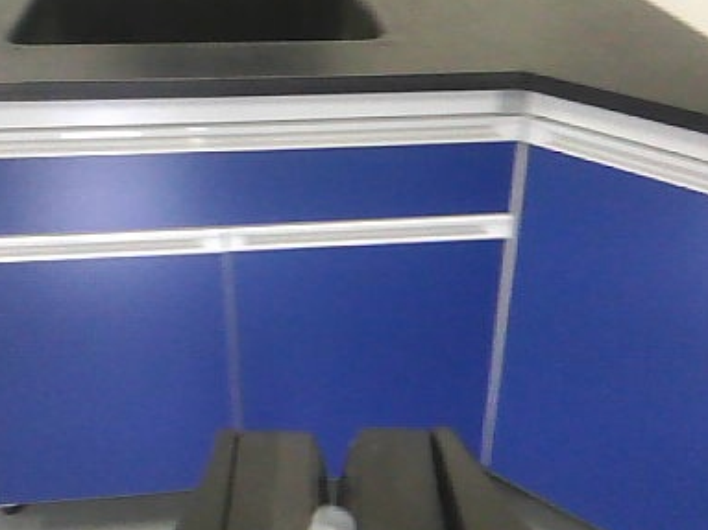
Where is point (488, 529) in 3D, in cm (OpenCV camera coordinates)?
(1.4, 2.7, 9.4)

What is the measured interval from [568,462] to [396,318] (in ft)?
1.098

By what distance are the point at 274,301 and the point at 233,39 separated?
0.540m

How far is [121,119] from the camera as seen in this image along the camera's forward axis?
1089 millimetres

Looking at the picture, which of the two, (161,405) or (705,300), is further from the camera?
(161,405)

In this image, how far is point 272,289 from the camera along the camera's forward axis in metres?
1.244

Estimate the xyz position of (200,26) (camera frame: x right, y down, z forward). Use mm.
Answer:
(-260, -404, 1537)

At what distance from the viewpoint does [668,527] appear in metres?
1.279

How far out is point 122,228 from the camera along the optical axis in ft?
3.840

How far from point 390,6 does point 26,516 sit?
970mm

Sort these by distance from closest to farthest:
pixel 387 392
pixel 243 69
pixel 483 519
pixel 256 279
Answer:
pixel 483 519
pixel 243 69
pixel 256 279
pixel 387 392

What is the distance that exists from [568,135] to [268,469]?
3.569 ft

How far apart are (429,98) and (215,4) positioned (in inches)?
21.81

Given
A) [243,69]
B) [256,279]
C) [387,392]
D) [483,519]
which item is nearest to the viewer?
[483,519]

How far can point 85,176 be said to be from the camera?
1128 mm

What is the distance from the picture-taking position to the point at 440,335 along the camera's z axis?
1318 mm

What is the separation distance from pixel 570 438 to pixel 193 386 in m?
0.547

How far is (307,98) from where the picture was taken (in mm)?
1111

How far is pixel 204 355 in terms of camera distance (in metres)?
1.279

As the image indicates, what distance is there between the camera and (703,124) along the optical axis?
100.7cm

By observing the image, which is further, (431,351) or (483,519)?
(431,351)

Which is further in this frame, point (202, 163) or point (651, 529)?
point (651, 529)

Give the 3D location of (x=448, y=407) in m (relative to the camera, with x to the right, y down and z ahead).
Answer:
(0.143, 0.216, 1.383)
